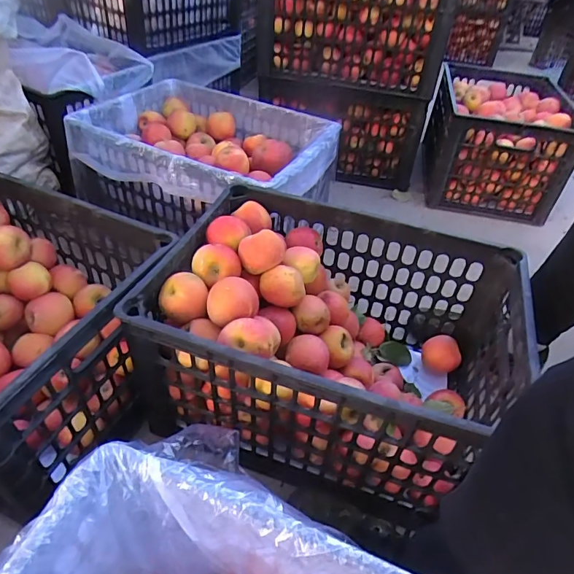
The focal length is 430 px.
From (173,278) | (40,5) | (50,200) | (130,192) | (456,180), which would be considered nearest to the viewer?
(173,278)

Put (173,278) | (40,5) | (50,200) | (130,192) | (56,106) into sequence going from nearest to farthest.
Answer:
(173,278) → (50,200) → (130,192) → (56,106) → (40,5)

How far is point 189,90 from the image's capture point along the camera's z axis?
1.104 metres

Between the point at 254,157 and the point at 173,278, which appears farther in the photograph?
the point at 254,157

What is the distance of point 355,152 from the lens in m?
1.291

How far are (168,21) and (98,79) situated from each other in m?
0.396

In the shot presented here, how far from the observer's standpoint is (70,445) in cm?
56.0

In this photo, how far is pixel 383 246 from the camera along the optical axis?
2.327 feet

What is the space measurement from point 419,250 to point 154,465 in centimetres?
50.7

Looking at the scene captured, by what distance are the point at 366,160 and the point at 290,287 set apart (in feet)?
2.756

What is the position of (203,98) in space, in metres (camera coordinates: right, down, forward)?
(-0.218, -0.493, 1.117)

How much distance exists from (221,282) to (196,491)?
247 millimetres

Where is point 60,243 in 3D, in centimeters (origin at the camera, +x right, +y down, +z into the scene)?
(-39.5, -7.5, 74.9)

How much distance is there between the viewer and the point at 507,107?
4.216 feet

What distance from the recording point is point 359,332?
76.4 cm

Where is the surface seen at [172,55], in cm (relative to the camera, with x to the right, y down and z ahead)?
(-36.0, -73.0, 134.1)

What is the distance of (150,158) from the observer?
83.2 cm

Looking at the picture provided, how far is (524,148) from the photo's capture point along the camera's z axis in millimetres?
1121

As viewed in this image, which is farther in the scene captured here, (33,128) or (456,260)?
(33,128)

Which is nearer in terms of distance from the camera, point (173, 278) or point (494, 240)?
point (173, 278)

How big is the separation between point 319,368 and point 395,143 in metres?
0.881

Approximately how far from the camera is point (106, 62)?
125.7cm

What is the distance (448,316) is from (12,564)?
67.7 cm
